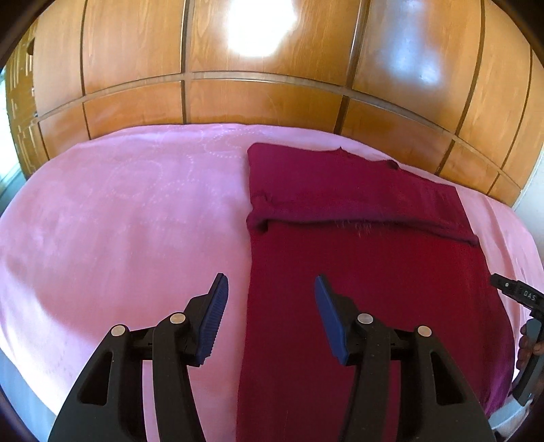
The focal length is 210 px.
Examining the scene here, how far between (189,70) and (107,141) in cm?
27.6

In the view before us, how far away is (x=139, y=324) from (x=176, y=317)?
131mm

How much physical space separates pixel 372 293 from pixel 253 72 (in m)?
0.491

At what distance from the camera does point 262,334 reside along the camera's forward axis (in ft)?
0.544

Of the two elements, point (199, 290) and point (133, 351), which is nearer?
point (133, 351)

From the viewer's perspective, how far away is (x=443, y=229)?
280mm

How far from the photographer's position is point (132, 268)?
0.191 meters

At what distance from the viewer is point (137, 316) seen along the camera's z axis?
0.158 metres

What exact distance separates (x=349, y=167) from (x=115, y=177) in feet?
1.362

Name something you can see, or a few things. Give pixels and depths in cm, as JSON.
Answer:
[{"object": "wooden panelled wall", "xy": [265, 101], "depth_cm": 44.2}, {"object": "pink bedcover", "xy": [129, 217], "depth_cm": 23.5}, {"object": "dark red garment", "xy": [357, 272], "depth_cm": 21.9}]

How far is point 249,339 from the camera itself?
0.161 metres

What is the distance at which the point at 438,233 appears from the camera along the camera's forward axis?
0.278 metres

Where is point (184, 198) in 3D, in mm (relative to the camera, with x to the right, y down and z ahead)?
(-122, -37, 269)

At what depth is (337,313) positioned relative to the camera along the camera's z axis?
8.3 cm

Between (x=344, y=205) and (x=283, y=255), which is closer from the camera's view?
(x=283, y=255)

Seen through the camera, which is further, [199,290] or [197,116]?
[197,116]

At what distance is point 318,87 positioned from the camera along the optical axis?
40.9 cm

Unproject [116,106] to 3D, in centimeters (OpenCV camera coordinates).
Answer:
(-44.7, -33.8, 39.8)
